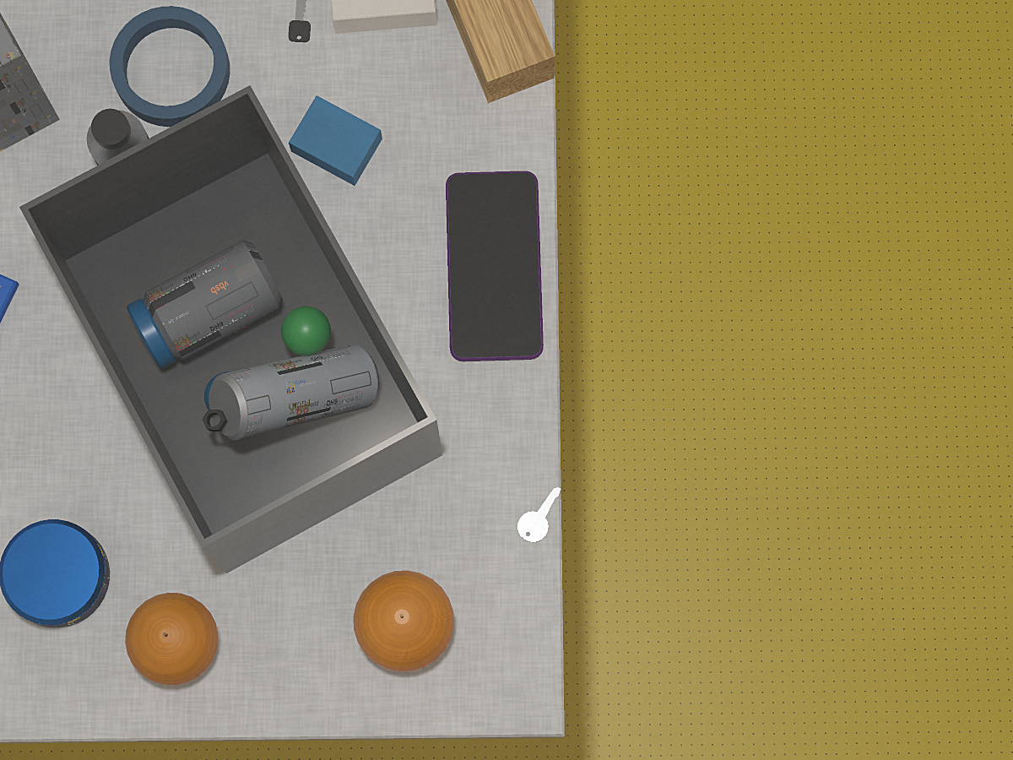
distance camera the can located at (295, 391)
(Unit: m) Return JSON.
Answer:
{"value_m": 1.97}
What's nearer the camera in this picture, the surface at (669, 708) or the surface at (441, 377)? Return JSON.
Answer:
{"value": "surface at (441, 377)"}
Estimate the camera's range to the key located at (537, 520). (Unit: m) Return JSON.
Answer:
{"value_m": 2.04}
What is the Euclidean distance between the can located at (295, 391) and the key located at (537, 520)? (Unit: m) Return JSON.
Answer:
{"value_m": 0.23}
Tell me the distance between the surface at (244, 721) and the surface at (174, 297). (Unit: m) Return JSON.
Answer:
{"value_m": 0.34}
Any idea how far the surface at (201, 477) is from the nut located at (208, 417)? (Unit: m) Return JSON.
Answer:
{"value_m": 0.10}
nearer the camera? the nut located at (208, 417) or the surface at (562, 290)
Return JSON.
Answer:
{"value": "nut located at (208, 417)"}
